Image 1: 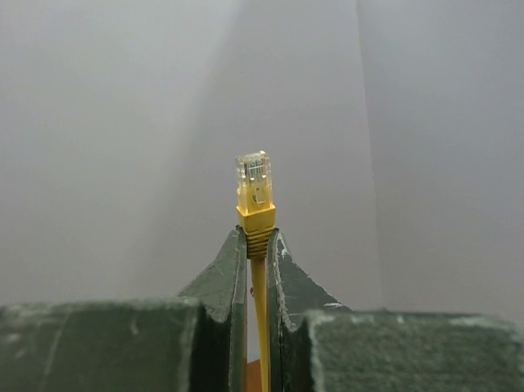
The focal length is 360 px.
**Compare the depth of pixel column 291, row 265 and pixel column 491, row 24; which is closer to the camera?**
pixel column 291, row 265

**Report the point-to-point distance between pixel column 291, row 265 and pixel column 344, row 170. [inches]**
32.2

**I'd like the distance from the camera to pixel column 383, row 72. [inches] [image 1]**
30.1

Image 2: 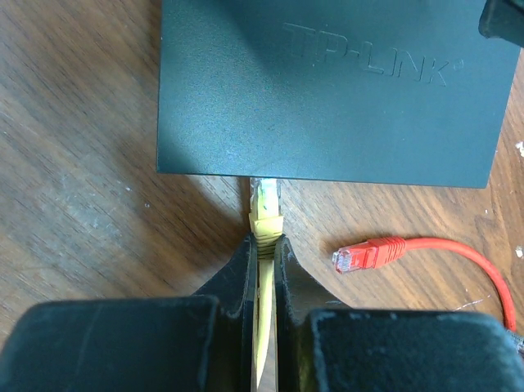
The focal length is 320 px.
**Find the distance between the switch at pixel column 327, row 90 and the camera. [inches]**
4.7

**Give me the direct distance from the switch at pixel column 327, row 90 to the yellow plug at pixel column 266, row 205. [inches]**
2.0

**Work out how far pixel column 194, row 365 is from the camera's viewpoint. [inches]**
1.3

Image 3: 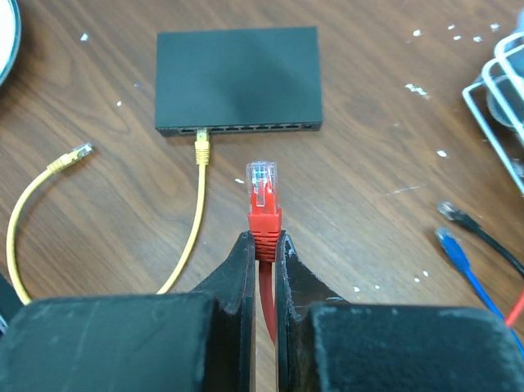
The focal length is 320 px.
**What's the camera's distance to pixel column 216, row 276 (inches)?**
3.7

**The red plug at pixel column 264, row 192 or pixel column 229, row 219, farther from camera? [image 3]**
pixel column 229, row 219

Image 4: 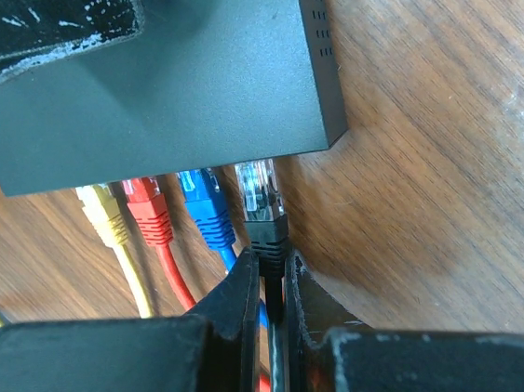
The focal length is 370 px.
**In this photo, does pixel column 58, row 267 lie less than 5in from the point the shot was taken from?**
no

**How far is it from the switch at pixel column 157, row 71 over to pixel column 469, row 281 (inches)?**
4.9

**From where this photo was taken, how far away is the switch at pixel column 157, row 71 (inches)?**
4.4

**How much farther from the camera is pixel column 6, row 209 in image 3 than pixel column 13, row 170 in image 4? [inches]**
6.1

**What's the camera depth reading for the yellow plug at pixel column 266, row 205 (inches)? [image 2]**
5.3

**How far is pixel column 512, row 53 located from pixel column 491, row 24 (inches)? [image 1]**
2.1

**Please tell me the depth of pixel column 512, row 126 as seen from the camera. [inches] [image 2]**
7.6

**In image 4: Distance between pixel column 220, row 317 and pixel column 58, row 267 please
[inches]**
7.5

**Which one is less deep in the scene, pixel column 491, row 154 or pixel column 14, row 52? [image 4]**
pixel column 14, row 52

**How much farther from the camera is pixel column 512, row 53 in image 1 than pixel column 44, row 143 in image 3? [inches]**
6.3

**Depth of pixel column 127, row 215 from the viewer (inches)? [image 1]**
30.8

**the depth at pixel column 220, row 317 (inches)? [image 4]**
3.0

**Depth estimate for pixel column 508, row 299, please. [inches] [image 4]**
4.8

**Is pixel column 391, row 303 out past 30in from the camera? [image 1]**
yes

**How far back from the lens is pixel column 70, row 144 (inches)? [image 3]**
12.8

